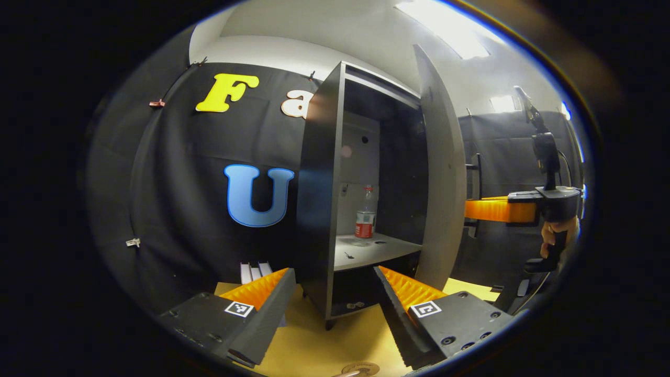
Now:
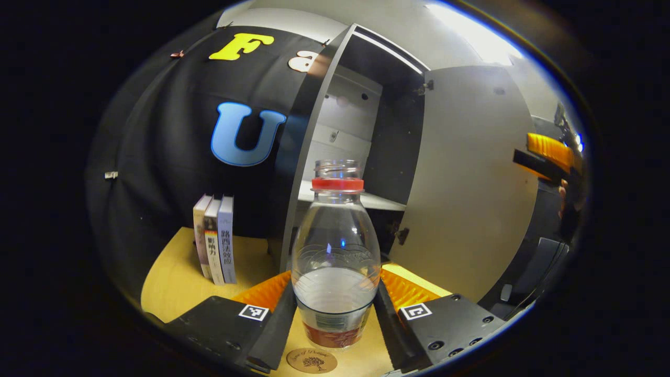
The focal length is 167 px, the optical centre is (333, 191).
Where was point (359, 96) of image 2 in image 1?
[359, 140]
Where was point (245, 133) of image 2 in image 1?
[258, 195]
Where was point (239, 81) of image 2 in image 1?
[237, 137]
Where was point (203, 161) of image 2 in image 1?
[226, 226]
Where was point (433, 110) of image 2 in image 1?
[435, 152]
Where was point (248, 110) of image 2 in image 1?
[255, 171]
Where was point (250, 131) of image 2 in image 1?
[262, 192]
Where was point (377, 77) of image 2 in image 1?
[372, 113]
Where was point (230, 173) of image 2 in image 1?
[253, 233]
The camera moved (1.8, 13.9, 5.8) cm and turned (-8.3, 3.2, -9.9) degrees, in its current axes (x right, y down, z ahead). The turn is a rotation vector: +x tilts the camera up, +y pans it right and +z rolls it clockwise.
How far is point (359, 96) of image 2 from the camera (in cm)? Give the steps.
Match in image 1: (359, 140)
Lens distortion: too large to triangulate
Estimated depth ~ 63.4 cm
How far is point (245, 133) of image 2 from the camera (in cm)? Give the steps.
Match in image 1: (258, 195)
Lens distortion: too large to triangulate
Estimated depth ~ 59.7 cm
